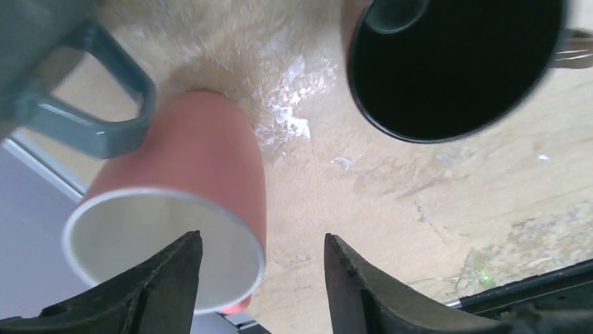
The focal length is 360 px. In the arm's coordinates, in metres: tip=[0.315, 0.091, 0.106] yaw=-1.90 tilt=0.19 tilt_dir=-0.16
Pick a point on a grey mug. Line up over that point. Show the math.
Grey mug: at (0, 55)
Where the gripper would land: (262, 240)
Offset right in the picture ≈ -0.070 m
Offset up in the picture ≈ 0.076 m
Picture right, in the arm's axes = (cos(yaw), sin(yaw)) = (cos(-1.90), sin(-1.90)) = (-0.323, -0.946)
Picture up, in the arm's axes = (-sin(yaw), cos(yaw)) = (0.946, -0.323)
Move = offset right × picture right + offset up × picture up = -0.070 × (-0.323, -0.946) + 0.076 × (0.946, -0.323) = (0.095, 0.042) m
Target = tip + move = (0.315, 0.091) + (0.095, 0.042) = (0.410, 0.133) m
Length of the move = √(0.095² + 0.042²) = 0.104 m
Already lined up (within 0.02 m)? 0.104 ≥ 0.02, so no
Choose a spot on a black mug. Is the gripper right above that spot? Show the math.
Black mug: at (455, 55)
Where the gripper would land: (262, 240)
Offset right in the picture ≈ 0.079 m
Offset up in the picture ≈ 0.062 m
Picture right, in the arm's axes = (cos(yaw), sin(yaw)) = (cos(-1.90), sin(-1.90)) = (-0.323, -0.946)
Picture up, in the arm's axes = (-sin(yaw), cos(yaw)) = (0.946, -0.323)
Move = offset right × picture right + offset up × picture up = 0.079 × (-0.323, -0.946) + 0.062 × (0.946, -0.323) = (0.033, -0.095) m
Target = tip + move = (0.315, 0.091) + (0.033, -0.095) = (0.348, -0.004) m
Length of the move = √(0.033² + (-0.095)²) = 0.101 m
Lined up (within 0.02 m)? 0.101 ≥ 0.02, so no
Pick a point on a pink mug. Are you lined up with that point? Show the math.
Pink mug: at (198, 162)
Where the gripper would land: (262, 240)
Offset right in the picture ≈ -0.026 m
Offset up in the picture ≈ 0.028 m
Picture right, in the arm's axes = (cos(yaw), sin(yaw)) = (cos(-1.90), sin(-1.90)) = (-0.323, -0.946)
Picture up, in the arm's axes = (-sin(yaw), cos(yaw)) = (0.946, -0.323)
Move = offset right × picture right + offset up × picture up = -0.026 × (-0.323, -0.946) + 0.028 × (0.946, -0.323) = (0.035, 0.016) m
Target = tip + move = (0.315, 0.091) + (0.035, 0.016) = (0.350, 0.107) m
Length of the move = √(0.035² + 0.016²) = 0.038 m
Lined up (within 0.02 m)? 0.038 ≥ 0.02, so no
